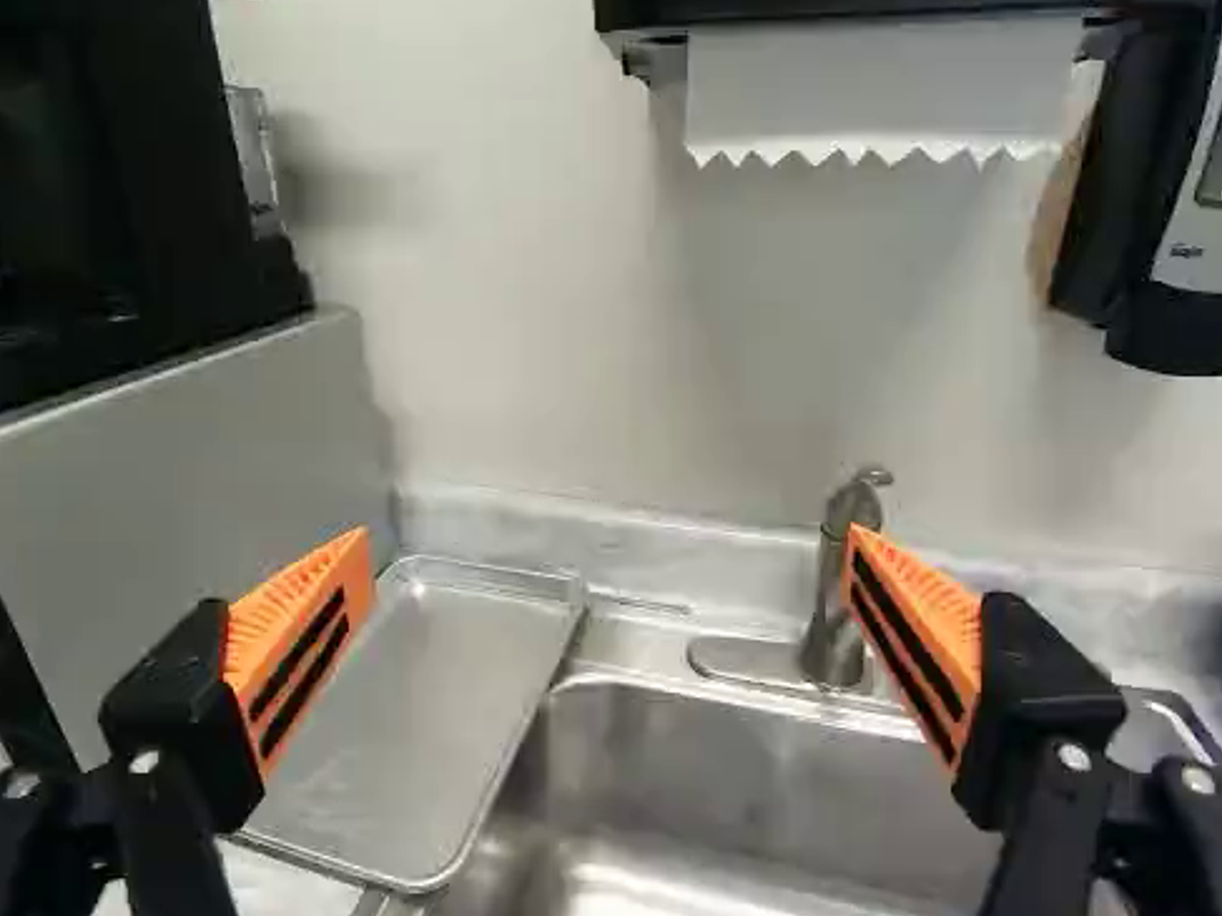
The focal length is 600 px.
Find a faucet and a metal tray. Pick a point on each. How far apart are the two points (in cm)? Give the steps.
Faucet: pixel (834, 643), depth ≈ 51.4 cm
Metal tray: pixel (392, 769), depth ≈ 47.4 cm
Offset in the image plane ≈ 37.6 cm
Depth offset = 51.4 - 47.4 = 4.0 cm
Straight-line distance = √(offset in the image plane² + depth offset²) = √(37.6² + 4.0²) = 37.8 cm
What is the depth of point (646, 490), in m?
0.660
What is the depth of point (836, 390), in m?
0.572
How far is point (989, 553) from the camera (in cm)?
58.3
